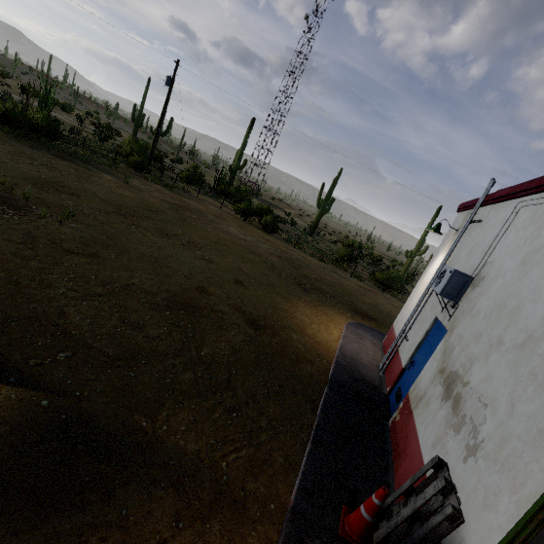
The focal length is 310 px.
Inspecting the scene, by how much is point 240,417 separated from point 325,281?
11912 millimetres

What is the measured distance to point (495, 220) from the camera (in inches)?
238

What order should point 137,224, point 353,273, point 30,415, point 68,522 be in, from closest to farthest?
point 68,522, point 30,415, point 137,224, point 353,273

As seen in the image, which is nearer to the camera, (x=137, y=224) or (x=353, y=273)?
(x=137, y=224)

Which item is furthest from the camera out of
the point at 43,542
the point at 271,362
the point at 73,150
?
the point at 73,150

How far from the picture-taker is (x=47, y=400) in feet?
11.8

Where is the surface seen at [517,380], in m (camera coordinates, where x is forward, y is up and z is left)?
(3.09, -1.13, -2.54)

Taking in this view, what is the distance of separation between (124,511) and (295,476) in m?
2.10

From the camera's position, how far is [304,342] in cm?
811

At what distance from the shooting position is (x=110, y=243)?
892cm

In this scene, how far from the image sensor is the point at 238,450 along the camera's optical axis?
4015 mm

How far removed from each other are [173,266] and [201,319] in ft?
9.75

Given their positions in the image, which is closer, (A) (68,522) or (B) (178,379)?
(A) (68,522)

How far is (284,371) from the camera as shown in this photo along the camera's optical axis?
20.8ft

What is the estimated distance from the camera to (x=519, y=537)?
218 cm

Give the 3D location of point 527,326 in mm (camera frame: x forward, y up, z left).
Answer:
(3381, -620, -2881)

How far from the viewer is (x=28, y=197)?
913 centimetres

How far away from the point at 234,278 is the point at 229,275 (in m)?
0.20

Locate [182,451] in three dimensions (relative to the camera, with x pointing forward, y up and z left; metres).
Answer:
(3.61, -2.12, 1.05)

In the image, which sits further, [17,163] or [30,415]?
[17,163]

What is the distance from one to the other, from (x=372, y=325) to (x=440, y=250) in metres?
4.16

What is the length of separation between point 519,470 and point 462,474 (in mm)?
802

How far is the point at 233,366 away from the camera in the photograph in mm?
5710
